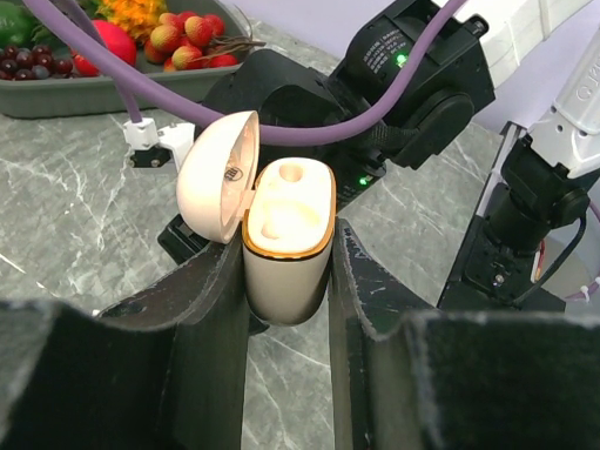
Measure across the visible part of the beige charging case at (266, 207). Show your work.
Physical size ≈ 5.1 cm
Endpoints: (206, 129), (326, 285)
Size in pixels = √((326 − 206)² + (285 − 129)²) = 197 px
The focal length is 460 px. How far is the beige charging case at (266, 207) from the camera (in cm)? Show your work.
Depth = focal length × physical size ÷ size in pixels = 460 × 5.1 ÷ 197 = 11.9 cm
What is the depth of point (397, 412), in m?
0.04
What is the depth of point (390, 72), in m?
0.26
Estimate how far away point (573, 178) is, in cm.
44.1
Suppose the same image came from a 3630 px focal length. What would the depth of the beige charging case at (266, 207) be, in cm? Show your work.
Depth = focal length × physical size ÷ size in pixels = 3630 × 5.1 ÷ 197 = 94.0 cm
